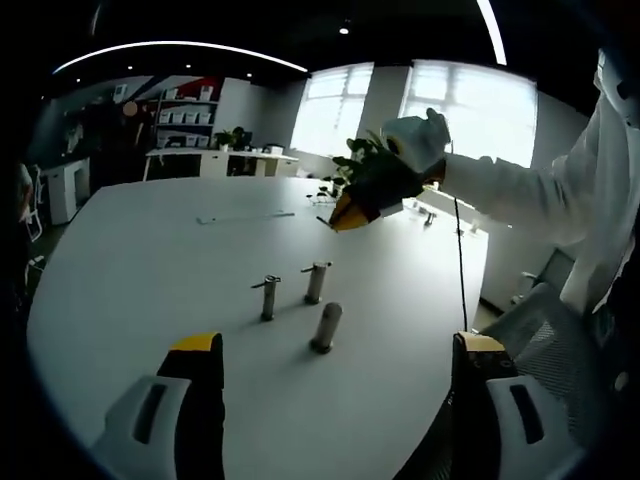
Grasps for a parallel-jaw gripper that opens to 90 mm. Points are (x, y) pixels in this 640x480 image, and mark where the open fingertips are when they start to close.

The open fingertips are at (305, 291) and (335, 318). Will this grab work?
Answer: No

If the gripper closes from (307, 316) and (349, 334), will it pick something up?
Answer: Yes

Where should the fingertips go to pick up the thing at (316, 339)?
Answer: [[309, 321], [344, 333]]

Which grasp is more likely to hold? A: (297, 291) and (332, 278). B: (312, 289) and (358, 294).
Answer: A

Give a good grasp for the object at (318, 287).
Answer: [[305, 276], [327, 288]]

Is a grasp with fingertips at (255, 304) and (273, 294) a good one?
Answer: No

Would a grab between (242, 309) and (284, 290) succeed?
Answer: Yes

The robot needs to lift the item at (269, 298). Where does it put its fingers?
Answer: [[245, 299], [283, 298]]

